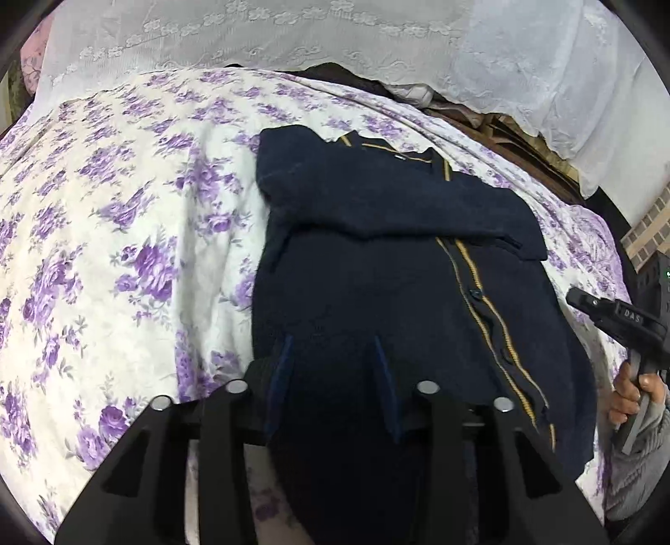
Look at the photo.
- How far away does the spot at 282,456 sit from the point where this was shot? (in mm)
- Estimated at 96 mm.
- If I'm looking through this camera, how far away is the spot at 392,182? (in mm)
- Close to 230 mm.
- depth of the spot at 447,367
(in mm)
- Its depth is about 135 mm.
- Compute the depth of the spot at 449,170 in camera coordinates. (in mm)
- I'd estimate 308 mm.
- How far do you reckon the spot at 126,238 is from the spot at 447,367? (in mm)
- About 220 mm, straight-line.
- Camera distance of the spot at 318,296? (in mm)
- That's 145 mm.
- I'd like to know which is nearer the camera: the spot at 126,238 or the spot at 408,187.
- The spot at 126,238.
